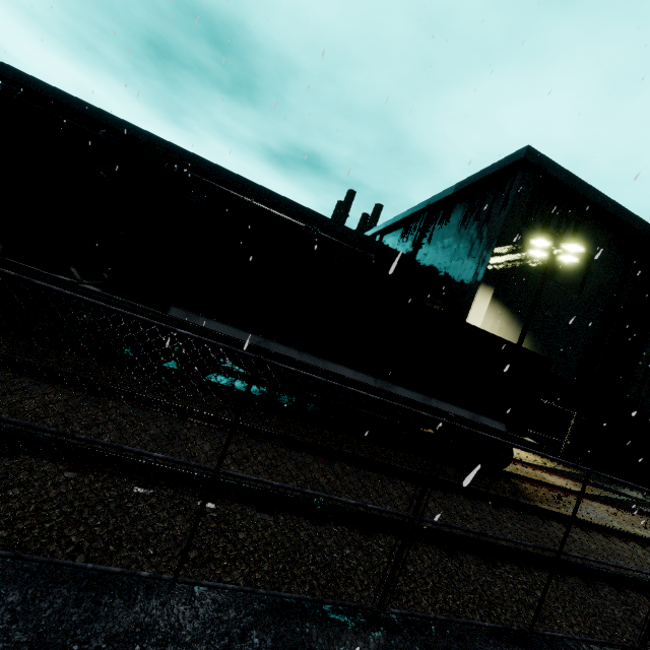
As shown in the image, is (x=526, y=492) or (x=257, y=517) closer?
(x=257, y=517)

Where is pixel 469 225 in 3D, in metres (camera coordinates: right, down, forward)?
(9.82, -6.72, 22.05)

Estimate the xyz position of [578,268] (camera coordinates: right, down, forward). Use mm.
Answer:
(15923, -3542, 20422)

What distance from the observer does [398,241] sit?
32844 mm

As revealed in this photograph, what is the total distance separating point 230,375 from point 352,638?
790cm

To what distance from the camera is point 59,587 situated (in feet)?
8.30

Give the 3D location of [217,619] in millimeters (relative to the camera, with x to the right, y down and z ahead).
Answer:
(-916, 2513, 2777)

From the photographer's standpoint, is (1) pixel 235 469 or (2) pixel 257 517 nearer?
(2) pixel 257 517

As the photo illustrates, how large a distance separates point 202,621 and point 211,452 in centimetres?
255

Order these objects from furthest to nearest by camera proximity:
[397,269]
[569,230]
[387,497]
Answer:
1. [397,269]
2. [569,230]
3. [387,497]

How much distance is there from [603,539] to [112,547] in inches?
425

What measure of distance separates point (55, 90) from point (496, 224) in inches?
1119

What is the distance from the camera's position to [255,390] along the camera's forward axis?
31.5ft

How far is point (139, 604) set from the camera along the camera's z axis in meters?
2.64

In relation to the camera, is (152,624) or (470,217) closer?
(152,624)

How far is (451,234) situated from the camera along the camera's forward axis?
941 inches

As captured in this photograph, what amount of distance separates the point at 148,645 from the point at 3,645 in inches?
35.7

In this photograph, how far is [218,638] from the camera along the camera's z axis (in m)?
2.67

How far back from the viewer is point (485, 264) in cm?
1825

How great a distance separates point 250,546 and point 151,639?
115 centimetres

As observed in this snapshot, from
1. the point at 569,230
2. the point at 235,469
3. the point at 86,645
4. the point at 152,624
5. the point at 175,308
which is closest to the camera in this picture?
the point at 86,645

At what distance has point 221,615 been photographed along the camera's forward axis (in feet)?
9.21

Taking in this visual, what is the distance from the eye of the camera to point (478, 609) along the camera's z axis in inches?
156
